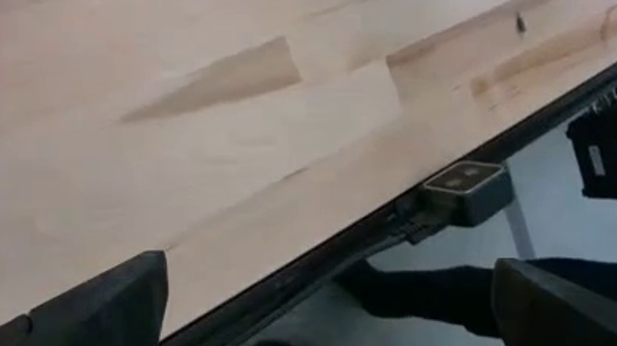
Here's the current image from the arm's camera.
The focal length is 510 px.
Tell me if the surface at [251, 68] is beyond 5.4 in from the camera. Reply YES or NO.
YES
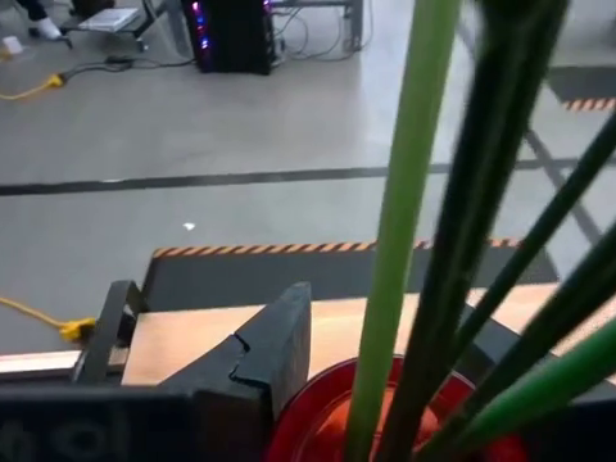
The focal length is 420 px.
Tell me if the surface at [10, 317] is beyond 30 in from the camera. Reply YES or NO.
YES
